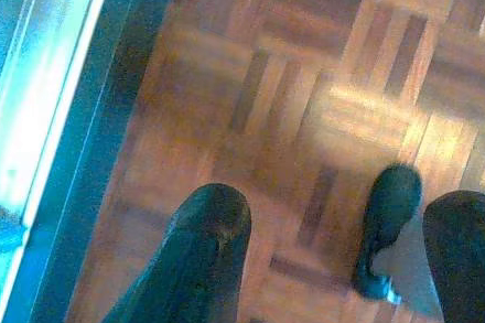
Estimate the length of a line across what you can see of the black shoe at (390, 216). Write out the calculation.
Actual size ≈ 19.0 cm
Edge pixels: (373, 299), (402, 164)
Apparent size = √((402 − 373)² + (299 − 164)²) = 138 px
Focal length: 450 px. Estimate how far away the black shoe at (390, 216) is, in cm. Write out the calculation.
Depth = focal length × actual size / apparent size = 450 × 19.0 / 138 = 62.0 cm
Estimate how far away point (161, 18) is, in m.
0.628
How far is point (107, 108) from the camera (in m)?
0.592
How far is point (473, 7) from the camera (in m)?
0.615
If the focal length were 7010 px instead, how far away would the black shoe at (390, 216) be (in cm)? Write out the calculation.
Depth = focal length × actual size / apparent size = 7010 × 19.0 / 138 = 965.1 cm
